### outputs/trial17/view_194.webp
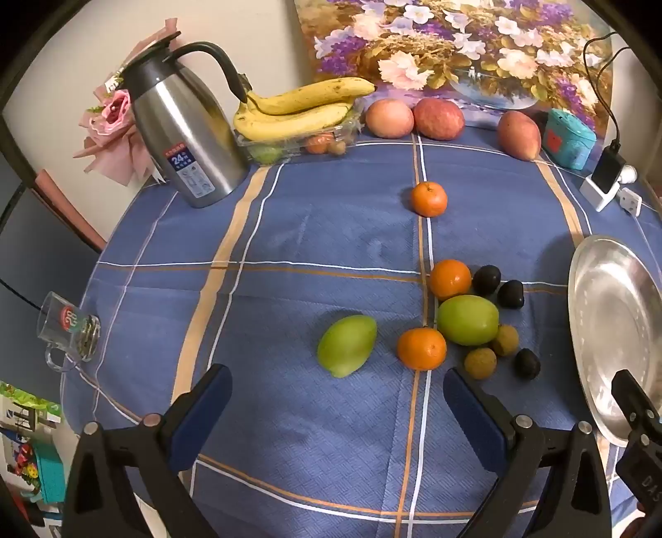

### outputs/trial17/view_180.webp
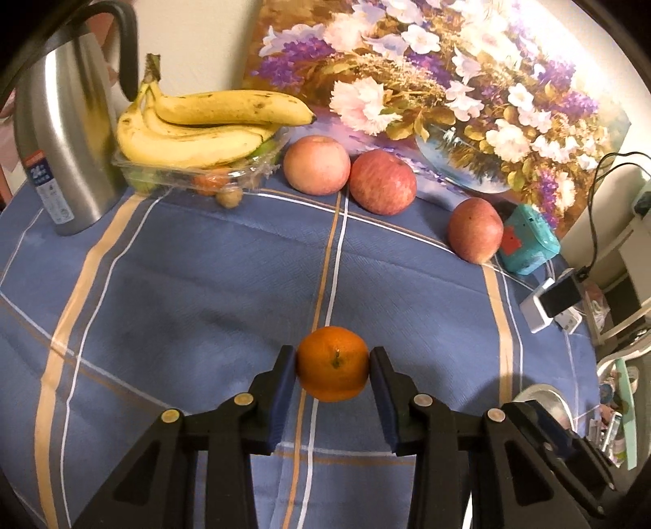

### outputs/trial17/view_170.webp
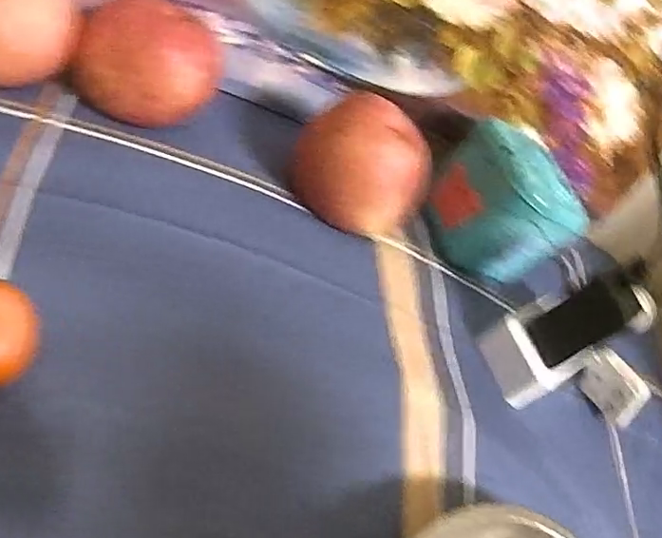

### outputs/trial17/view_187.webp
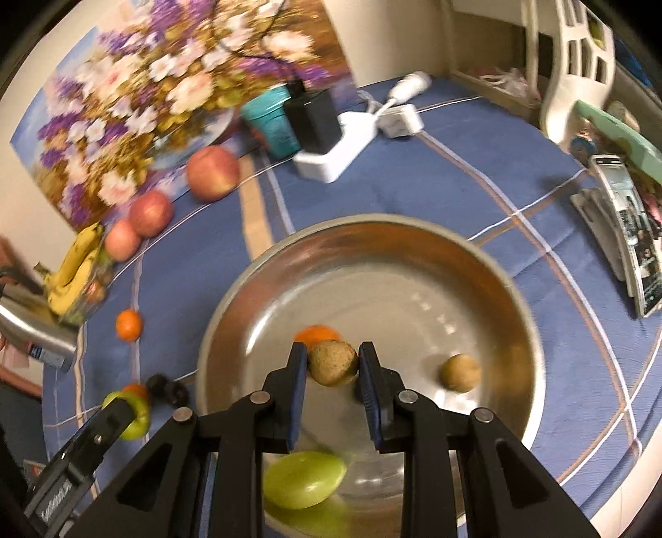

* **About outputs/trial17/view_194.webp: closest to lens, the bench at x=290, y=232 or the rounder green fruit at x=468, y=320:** The rounder green fruit
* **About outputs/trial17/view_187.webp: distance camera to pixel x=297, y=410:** 8.1 centimetres
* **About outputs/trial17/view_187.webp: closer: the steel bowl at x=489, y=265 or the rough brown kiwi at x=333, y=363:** The rough brown kiwi
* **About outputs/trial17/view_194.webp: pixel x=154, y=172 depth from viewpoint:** 36.3 centimetres
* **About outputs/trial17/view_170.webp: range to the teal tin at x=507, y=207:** 35.2 centimetres
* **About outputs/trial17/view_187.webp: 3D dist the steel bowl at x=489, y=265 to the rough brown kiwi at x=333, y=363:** 11.6 centimetres
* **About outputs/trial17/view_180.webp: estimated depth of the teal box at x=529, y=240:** 25.5 centimetres
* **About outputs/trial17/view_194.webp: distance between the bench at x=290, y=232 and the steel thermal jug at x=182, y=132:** 20.6 centimetres
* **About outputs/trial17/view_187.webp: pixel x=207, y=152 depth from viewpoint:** 26.8 centimetres
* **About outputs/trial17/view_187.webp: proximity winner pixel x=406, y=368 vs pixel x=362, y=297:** Pixel x=406, y=368
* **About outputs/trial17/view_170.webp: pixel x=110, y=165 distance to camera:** 26.6 centimetres
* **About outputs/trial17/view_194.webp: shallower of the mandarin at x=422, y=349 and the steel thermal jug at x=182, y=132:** The mandarin
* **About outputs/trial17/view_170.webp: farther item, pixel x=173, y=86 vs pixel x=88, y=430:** Pixel x=173, y=86
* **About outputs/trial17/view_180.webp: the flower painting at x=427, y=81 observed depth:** 19.7 centimetres
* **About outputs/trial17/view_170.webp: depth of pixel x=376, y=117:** 30.9 centimetres
